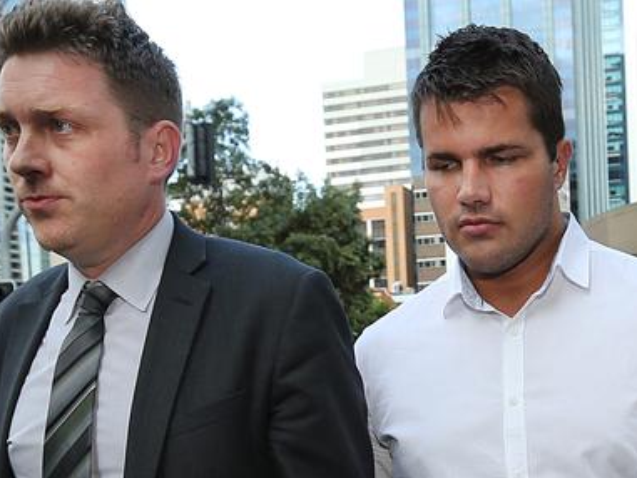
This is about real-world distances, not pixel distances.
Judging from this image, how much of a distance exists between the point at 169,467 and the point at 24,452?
0.42m

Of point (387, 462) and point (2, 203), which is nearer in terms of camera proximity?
point (387, 462)

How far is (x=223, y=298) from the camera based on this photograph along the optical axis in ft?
5.66

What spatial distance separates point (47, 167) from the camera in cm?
167

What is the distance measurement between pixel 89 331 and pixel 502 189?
3.03ft

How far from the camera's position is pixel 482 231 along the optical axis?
1902mm

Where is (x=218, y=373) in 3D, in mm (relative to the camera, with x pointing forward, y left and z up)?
(1624, 187, -252)

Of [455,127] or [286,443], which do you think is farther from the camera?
[455,127]

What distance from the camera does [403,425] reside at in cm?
196

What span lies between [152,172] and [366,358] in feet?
2.36

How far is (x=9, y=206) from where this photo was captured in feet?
164

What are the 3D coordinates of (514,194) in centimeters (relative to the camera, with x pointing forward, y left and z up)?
(189, -43, 10)

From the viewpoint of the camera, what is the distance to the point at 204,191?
2908 centimetres

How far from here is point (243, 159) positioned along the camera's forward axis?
1184 inches

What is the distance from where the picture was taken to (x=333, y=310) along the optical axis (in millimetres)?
1726

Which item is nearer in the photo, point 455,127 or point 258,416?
point 258,416

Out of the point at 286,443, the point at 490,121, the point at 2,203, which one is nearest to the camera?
the point at 286,443

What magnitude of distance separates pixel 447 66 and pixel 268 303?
2.29 ft

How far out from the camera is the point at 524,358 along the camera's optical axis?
193 centimetres

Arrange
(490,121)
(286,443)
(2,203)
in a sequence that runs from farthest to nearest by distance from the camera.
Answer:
(2,203), (490,121), (286,443)

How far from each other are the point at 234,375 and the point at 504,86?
2.84ft

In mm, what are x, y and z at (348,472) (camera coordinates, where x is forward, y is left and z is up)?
(1613, -57, -436)

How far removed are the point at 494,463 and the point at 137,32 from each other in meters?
1.18
